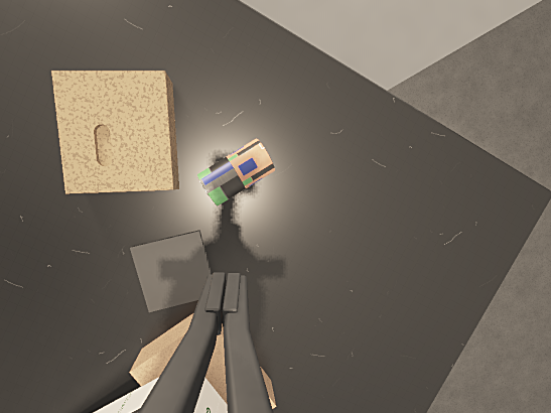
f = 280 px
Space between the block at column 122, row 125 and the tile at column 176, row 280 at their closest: 42mm
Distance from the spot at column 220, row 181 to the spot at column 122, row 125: 89mm
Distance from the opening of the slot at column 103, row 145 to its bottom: 5mm
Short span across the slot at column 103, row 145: 13mm
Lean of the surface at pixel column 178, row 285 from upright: 90 deg
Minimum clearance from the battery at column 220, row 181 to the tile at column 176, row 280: 31mm
